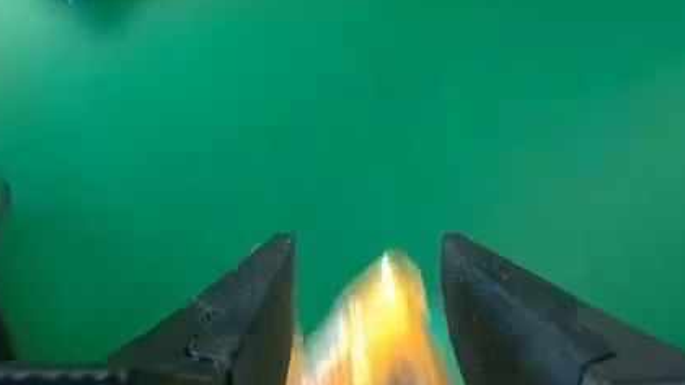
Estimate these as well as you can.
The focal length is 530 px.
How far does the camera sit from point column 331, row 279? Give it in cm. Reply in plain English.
The depth of point column 331, row 279 is 28.0 centimetres.
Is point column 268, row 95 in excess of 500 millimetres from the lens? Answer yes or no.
no
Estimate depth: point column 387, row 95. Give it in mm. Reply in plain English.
The camera is separated from point column 387, row 95 by 311 millimetres.
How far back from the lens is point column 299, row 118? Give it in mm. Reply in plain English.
The estimated depth of point column 299, row 118 from the camera is 305 millimetres.
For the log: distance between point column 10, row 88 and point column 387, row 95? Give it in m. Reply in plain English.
distance from point column 10, row 88 to point column 387, row 95 is roughly 0.226 metres
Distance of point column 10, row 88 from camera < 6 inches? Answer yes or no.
no
